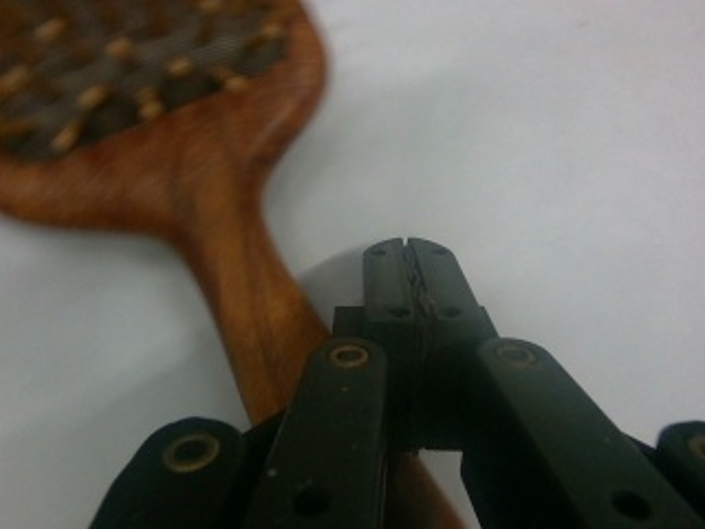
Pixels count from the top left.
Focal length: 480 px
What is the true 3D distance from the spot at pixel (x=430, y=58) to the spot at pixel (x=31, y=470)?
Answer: ~0.136 meters.
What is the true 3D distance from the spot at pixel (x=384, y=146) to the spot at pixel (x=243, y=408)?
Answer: ~0.072 meters.
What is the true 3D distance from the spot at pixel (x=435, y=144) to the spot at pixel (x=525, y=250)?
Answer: ~0.036 meters.
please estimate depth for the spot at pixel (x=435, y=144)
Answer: ~0.125 meters.
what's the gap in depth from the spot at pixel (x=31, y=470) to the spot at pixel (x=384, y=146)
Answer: ~0.025 meters.
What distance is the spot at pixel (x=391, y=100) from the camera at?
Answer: ~0.127 meters.
